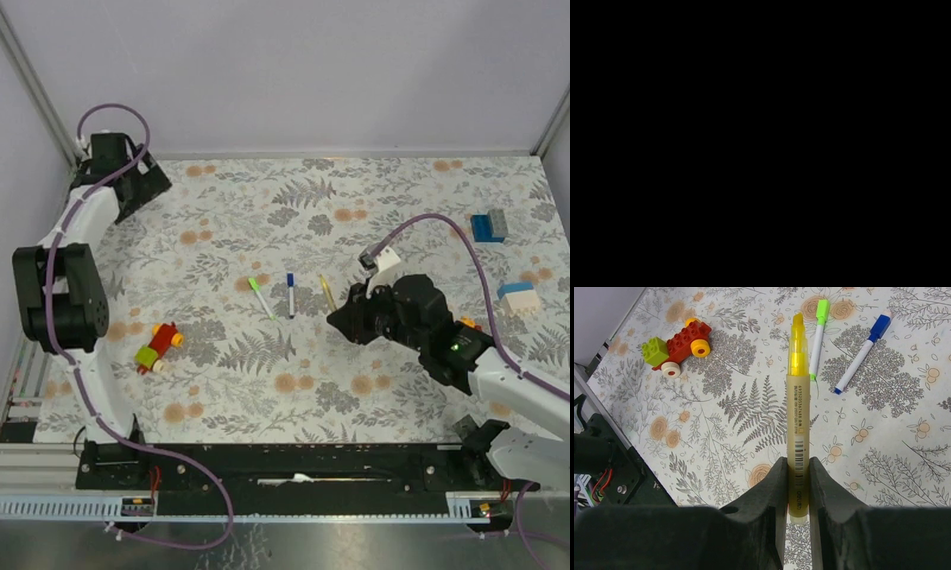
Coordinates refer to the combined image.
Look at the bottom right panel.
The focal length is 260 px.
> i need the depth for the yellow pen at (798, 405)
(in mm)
116 mm.
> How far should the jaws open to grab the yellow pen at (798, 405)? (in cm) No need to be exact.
1 cm.
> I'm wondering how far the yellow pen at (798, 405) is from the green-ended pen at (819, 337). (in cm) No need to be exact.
23 cm.
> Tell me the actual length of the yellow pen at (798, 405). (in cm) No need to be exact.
10 cm.
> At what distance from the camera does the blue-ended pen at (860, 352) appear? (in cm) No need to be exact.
29 cm.
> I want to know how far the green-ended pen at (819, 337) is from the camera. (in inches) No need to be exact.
13 in.
